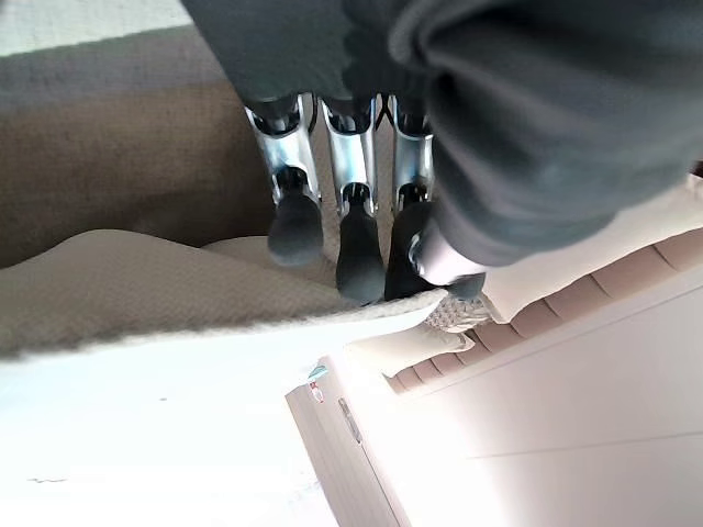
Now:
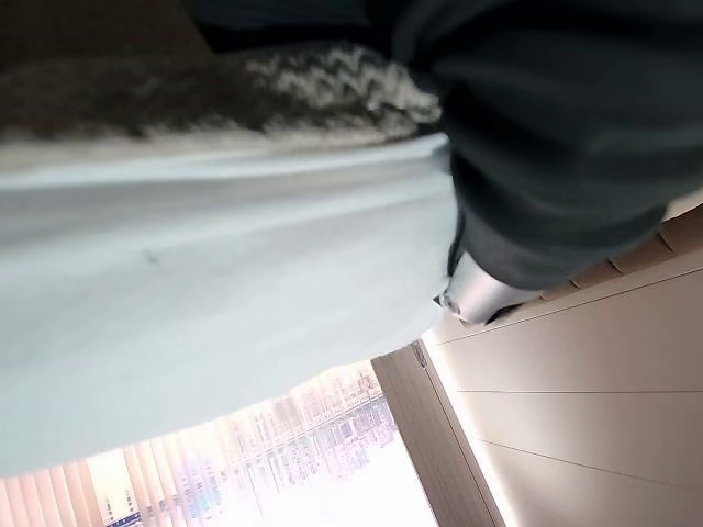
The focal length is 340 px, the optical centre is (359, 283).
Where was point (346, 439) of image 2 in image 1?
out of view
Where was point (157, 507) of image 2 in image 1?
out of view
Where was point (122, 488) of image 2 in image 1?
out of view
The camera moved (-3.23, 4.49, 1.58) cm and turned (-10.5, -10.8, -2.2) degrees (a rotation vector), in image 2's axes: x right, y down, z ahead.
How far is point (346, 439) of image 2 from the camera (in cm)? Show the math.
Same point in image 1: out of view, so can't triangulate
Depth ≈ 177.9 cm
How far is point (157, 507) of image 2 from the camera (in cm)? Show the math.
Same point in image 1: out of view, so can't triangulate
Depth ≈ 143.0 cm
